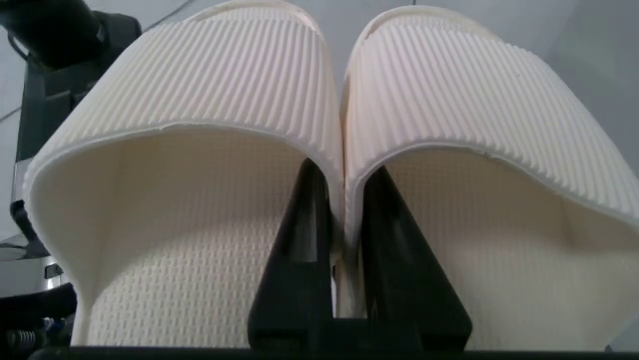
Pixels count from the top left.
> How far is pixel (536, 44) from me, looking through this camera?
Approximately 0.350 meters.
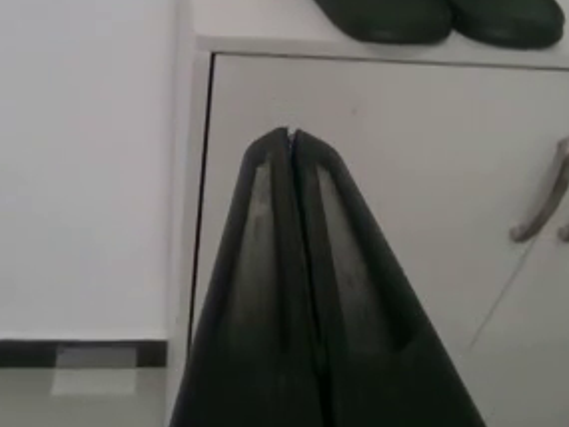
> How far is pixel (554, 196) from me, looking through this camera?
Approximately 0.463 meters.
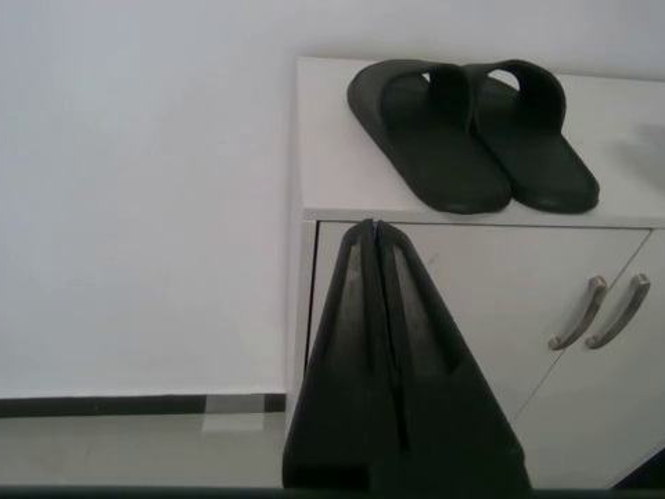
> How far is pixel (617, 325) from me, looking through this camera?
Approximately 0.399 meters.
